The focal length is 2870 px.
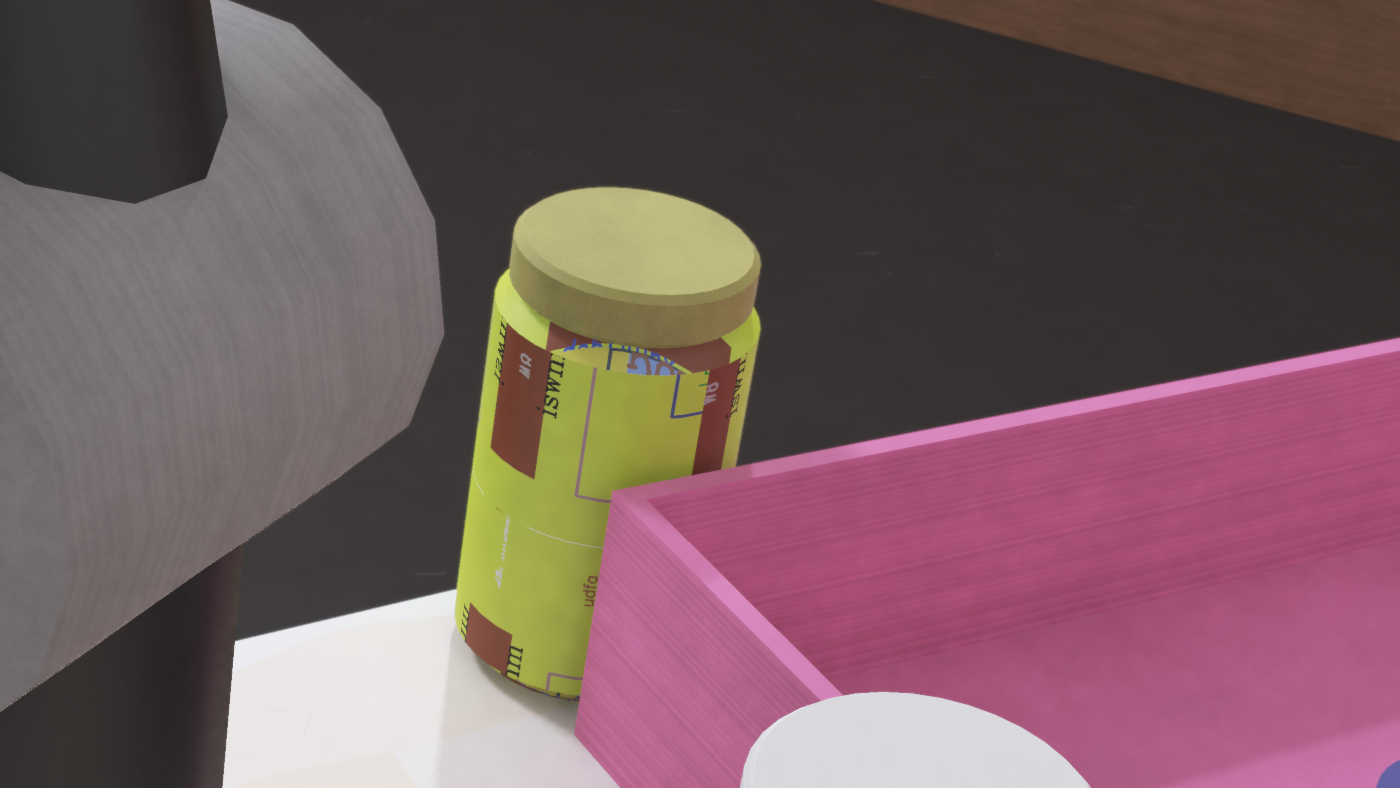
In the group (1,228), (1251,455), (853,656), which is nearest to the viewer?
(1,228)

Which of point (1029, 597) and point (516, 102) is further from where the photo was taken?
point (516, 102)

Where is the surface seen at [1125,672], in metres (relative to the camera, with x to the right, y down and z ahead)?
(0.120, 0.078, 0.807)

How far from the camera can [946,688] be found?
0.787m

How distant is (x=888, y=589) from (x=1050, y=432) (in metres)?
0.061

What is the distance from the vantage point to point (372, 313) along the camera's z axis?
19.99 inches

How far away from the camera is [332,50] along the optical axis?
9.913 feet

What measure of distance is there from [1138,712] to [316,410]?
35.9 centimetres

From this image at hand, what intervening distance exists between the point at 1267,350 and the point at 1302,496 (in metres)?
1.910

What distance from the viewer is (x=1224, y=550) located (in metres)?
0.850

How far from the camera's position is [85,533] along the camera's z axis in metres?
0.445

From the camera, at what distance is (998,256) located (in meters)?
2.825

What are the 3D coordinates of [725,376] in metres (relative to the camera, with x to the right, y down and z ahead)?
(0.006, -0.004, 0.719)

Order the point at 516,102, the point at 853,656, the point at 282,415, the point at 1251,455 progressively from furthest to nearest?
the point at 516,102
the point at 1251,455
the point at 853,656
the point at 282,415

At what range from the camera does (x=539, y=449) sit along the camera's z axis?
2.370 feet

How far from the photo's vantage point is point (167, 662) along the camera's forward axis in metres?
0.508

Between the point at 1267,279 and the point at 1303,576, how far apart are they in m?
2.047

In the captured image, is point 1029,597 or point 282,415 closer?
point 282,415

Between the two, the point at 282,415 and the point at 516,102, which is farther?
the point at 516,102

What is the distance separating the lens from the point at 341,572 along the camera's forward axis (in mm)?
2168

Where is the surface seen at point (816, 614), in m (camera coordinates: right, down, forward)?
(0.031, 0.059, 0.766)

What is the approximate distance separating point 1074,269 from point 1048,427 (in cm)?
206.8

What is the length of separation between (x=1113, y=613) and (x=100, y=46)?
451 mm
